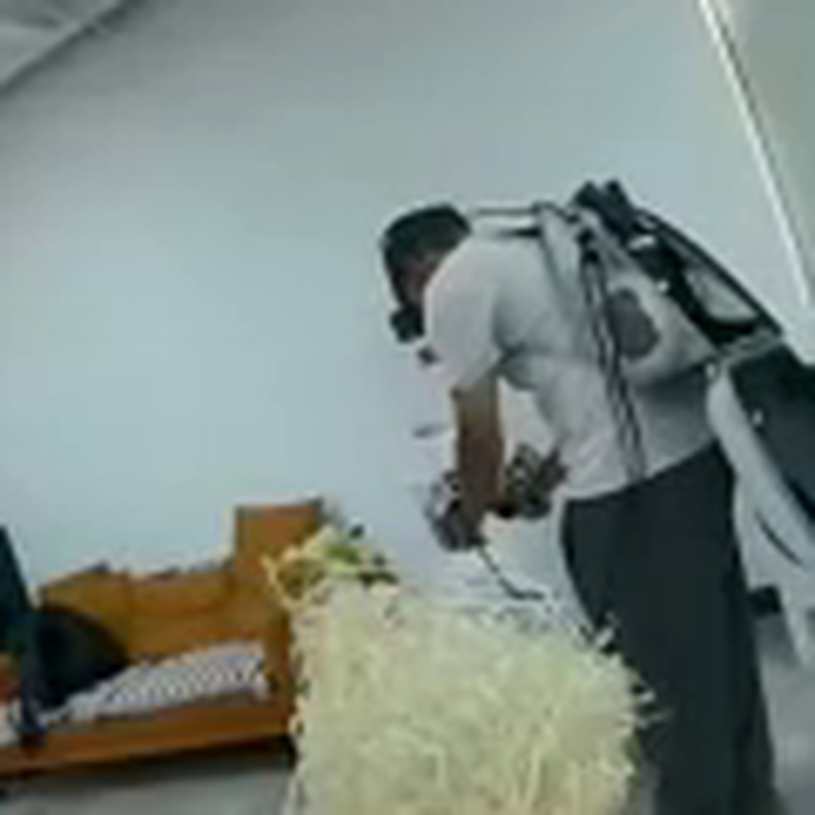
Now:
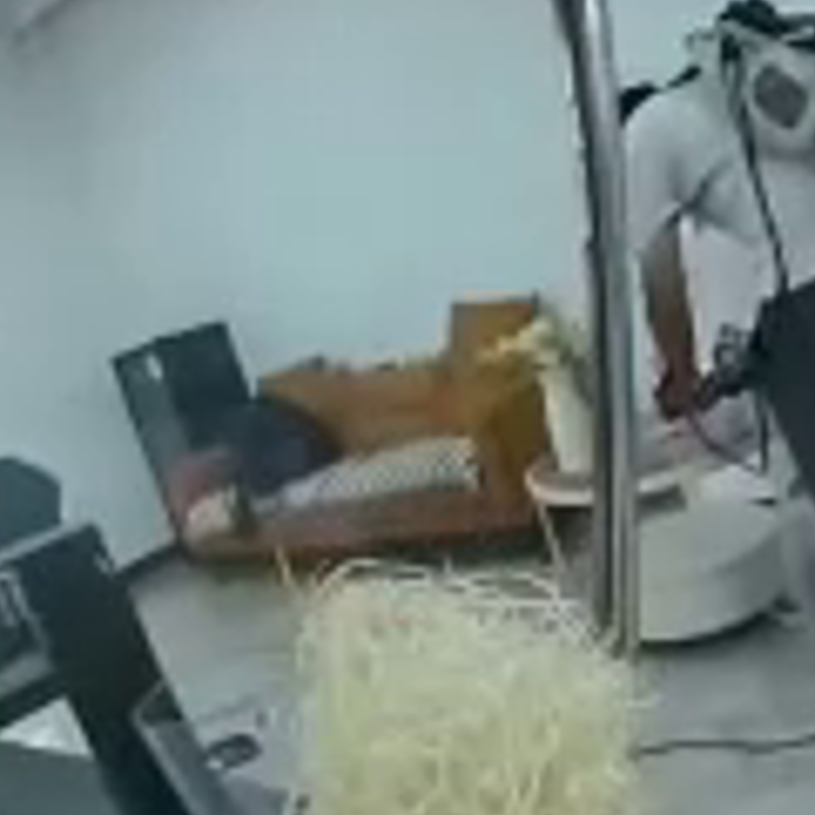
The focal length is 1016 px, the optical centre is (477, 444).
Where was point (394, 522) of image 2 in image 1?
[182, 730]
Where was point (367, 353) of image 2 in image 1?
[149, 561]
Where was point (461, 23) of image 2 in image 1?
[243, 237]
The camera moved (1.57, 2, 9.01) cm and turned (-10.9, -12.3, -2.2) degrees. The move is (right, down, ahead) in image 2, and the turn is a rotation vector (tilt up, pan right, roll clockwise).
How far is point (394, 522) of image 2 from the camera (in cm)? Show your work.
Match in image 1: (182, 730)
Lens distortion: too large to triangulate
Depth by eye ≈ 327.4 cm
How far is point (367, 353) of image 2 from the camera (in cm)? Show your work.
Match in image 1: (149, 561)
Lens distortion: too large to triangulate
Depth by eye ≈ 400.0 cm
